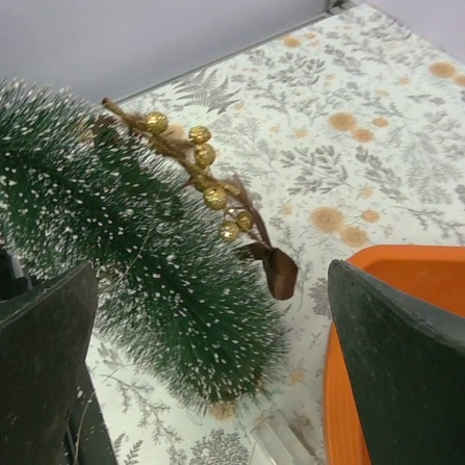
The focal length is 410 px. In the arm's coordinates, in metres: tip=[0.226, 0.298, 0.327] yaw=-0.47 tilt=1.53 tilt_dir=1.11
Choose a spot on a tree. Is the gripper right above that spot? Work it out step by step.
Tree: pixel (71, 189)
Going straight down, the gripper lands at: (252, 435)
Gap right in the image ≈ -0.066 m
Gap up in the image ≈ 0.051 m
Image right, in the arm's axes = (cos(yaw), sin(yaw)) = (cos(-0.47), sin(-0.47)) = (0.892, -0.453)
Image up, in the arm's axes = (-sin(yaw), cos(yaw)) = (0.453, 0.892)
Move = gap right · image right + gap up · image up = -0.066 · (0.892, -0.453) + 0.051 · (0.453, 0.892) = (-0.036, 0.075) m
New position = tip + move = (0.226, 0.298) + (-0.036, 0.075) = (0.190, 0.373) m
Length of the move = √((-0.036)² + 0.075²) = 0.083 m
Lined up (within 0.02 m)? 0.083 ≥ 0.02, so no
